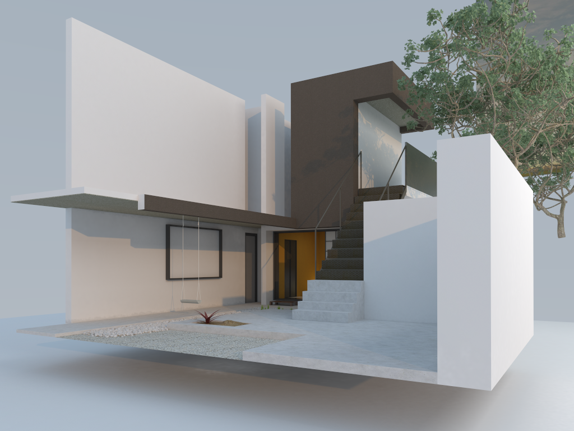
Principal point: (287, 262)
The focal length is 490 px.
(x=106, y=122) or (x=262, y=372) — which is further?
(x=106, y=122)

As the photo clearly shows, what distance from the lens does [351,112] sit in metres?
11.9

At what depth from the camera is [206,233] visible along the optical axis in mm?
12687

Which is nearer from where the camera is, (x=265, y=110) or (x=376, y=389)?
(x=376, y=389)

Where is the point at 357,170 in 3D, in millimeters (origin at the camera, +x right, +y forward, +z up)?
(1724, 12128, 2239)

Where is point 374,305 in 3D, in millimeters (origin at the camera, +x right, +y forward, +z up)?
(1650, 9368, -817)

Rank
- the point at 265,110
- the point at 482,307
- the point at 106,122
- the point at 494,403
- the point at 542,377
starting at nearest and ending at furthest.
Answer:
1. the point at 482,307
2. the point at 494,403
3. the point at 542,377
4. the point at 106,122
5. the point at 265,110

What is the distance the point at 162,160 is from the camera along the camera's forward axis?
11.4m

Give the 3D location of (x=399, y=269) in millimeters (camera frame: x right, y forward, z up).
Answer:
(2081, 9117, -135)

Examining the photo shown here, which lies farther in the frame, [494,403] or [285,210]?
[285,210]

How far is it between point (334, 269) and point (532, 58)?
5.44 m

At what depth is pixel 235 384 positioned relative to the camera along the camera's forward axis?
24.5ft

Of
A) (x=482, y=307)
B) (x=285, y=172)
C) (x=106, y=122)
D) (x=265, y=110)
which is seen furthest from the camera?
(x=285, y=172)

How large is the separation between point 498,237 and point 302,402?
10.5 ft

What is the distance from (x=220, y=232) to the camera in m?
13.1

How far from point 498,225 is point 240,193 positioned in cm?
979

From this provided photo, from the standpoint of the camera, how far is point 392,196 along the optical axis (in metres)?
11.4

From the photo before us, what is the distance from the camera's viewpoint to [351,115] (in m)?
12.0

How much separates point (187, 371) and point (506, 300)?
17.1 feet

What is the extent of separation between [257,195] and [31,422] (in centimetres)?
1006

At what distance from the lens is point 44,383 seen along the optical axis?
754cm

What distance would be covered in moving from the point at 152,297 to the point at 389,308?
530 cm

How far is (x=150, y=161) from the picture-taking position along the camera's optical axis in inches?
436
